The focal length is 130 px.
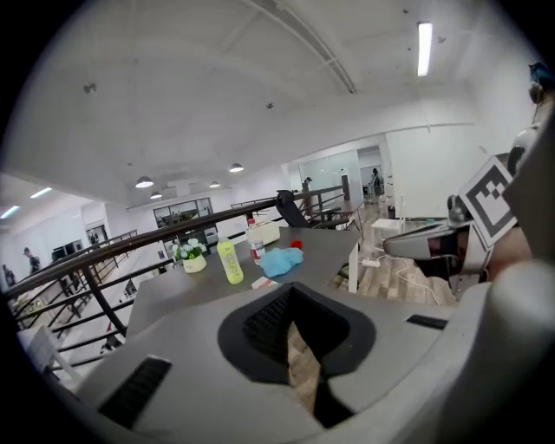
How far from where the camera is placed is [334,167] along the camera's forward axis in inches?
176.51

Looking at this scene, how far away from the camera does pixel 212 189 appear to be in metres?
4.86

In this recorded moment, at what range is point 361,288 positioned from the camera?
115.3 cm

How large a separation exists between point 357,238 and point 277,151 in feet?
12.34

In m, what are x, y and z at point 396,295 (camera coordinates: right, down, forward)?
(1.012, 0.720, 0.915)

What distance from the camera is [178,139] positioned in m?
2.38

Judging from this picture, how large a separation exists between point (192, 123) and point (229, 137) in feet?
3.65

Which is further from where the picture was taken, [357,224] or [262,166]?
[262,166]

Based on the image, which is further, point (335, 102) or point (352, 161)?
point (352, 161)

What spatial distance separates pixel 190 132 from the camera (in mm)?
2367

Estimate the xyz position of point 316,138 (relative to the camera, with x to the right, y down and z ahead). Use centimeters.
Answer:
(70.6, -204.0, 301.1)

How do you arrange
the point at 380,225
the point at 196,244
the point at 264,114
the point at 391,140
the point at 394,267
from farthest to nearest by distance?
1. the point at 264,114
2. the point at 391,140
3. the point at 380,225
4. the point at 394,267
5. the point at 196,244

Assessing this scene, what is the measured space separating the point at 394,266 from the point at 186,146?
497.1cm

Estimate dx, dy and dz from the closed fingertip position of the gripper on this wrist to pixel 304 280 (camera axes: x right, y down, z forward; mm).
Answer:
(53, 175, 344)

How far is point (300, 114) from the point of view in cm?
297.8

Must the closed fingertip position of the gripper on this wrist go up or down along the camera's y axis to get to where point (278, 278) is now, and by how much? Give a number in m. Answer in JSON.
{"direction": "down", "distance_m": 0.181}

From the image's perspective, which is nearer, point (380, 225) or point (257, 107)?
point (380, 225)

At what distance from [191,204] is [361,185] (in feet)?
21.07

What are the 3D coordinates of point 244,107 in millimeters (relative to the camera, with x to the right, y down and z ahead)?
(-939, -2423, 2279)

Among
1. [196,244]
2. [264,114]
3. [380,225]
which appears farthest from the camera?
[264,114]

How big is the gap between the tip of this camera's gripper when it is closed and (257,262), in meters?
0.53

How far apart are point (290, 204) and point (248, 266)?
91.1 cm

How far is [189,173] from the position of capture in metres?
3.91

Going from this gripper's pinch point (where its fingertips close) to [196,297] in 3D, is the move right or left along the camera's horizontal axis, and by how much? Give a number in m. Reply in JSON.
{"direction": "left", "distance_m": 0.359}

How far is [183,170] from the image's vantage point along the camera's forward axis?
373.9 centimetres

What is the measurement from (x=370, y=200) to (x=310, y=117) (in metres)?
3.51

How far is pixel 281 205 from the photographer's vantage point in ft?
4.00
